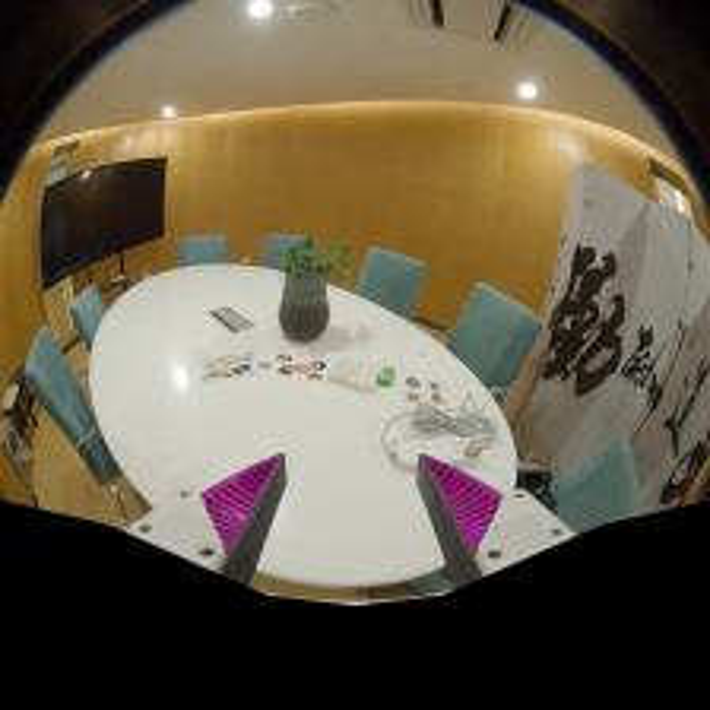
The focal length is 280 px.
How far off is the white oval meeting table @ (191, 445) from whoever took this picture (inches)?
I'd estimate 23.0 in.
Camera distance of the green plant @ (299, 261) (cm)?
90.7 cm or so.
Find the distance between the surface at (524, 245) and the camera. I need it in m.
It's roughly 2.074 m from the lens.
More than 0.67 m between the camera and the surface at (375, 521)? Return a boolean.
False
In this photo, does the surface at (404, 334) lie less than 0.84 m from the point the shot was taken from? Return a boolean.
False
